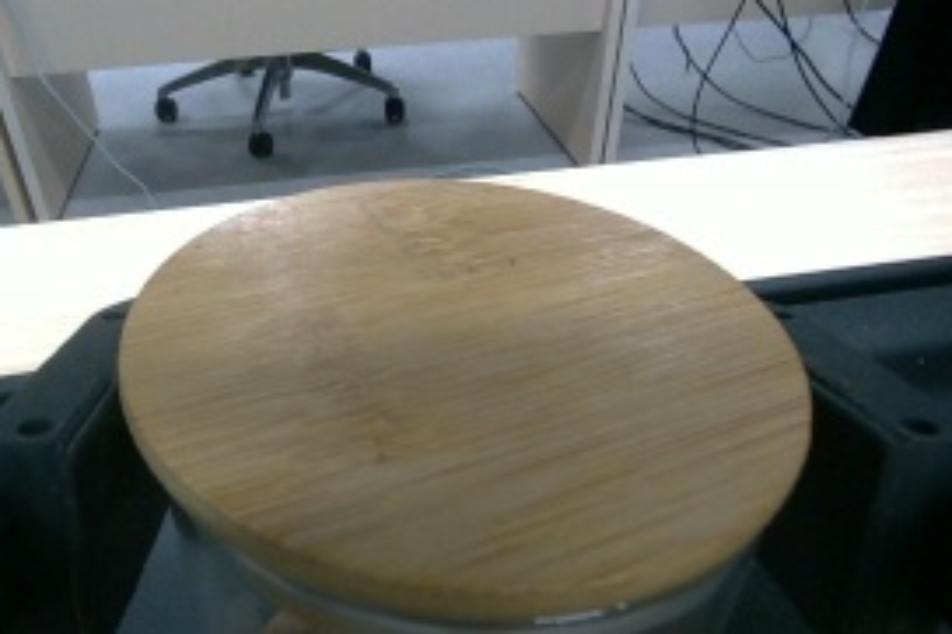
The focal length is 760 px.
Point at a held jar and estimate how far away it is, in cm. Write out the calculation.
Location: (460, 390)
Endpoints: (138, 443), (806, 443)
Apparent size = 806 - 138 = 668 px
Actual size ≈ 4.9 cm
Distance from the camera = focal length * actual size / apparent size = 760 * 4.9 / 668 = 5.6 cm
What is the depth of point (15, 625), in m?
0.07
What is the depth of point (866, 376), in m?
0.07
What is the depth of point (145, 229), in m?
0.30
